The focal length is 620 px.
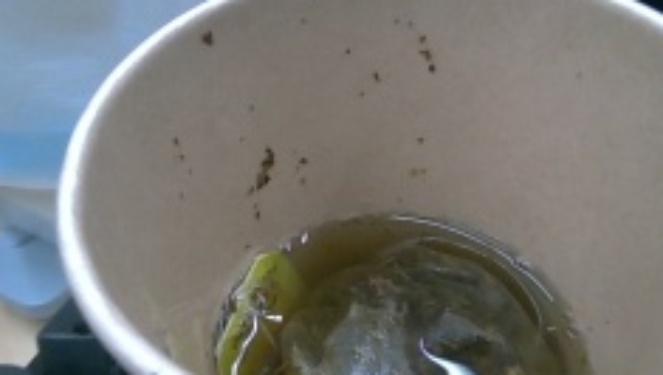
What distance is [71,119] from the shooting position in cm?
23.3

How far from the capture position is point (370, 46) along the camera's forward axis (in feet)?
0.328

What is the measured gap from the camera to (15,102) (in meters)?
0.228

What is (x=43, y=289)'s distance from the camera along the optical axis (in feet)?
1.039

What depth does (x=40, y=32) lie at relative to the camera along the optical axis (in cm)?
21.5

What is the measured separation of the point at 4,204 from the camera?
0.313 meters

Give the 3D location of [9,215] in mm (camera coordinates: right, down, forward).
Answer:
(-170, 15, 325)

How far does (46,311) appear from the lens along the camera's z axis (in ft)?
1.033

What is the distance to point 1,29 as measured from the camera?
21.1 centimetres

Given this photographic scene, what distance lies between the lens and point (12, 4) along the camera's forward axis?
20.7 cm
